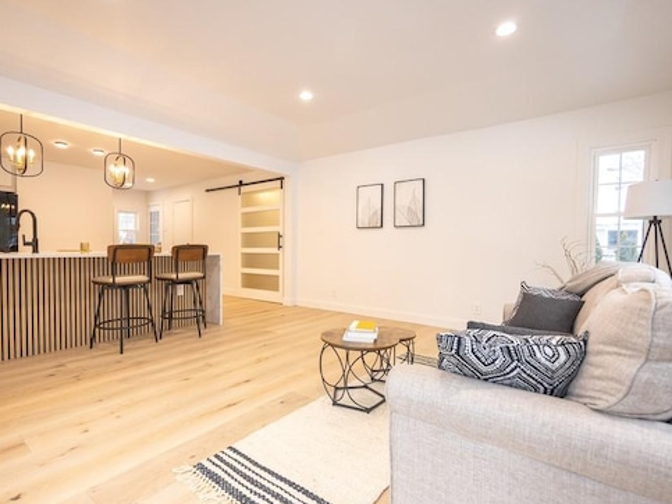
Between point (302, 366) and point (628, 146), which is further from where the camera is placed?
point (628, 146)

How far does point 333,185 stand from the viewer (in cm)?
558

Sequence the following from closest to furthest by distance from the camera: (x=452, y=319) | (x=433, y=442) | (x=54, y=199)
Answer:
(x=433, y=442) → (x=452, y=319) → (x=54, y=199)

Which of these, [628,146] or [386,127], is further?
[386,127]

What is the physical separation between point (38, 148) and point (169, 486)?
562 centimetres

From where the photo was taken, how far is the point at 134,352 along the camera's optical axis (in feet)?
10.5

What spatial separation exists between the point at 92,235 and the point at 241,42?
18.8ft

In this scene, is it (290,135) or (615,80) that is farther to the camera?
(290,135)

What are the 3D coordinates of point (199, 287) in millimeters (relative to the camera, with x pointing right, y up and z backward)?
(-1804, -470, -4469)

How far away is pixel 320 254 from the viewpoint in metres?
5.75

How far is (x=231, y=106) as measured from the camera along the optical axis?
3942 mm

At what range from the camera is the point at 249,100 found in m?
3.87

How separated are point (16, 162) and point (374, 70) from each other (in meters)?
3.57

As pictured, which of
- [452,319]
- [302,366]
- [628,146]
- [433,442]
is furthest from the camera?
[452,319]

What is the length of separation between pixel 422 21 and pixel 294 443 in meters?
2.88

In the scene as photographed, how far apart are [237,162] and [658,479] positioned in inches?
197

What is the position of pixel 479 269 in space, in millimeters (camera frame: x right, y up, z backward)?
(1733, -217, -4285)

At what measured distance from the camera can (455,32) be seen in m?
2.67

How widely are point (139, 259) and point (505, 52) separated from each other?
3.84 metres

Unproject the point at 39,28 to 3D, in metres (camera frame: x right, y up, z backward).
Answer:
(-2.21, 1.66, -2.51)

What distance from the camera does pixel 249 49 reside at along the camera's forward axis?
2.90 m

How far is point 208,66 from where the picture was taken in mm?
3136

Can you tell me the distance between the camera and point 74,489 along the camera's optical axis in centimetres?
140
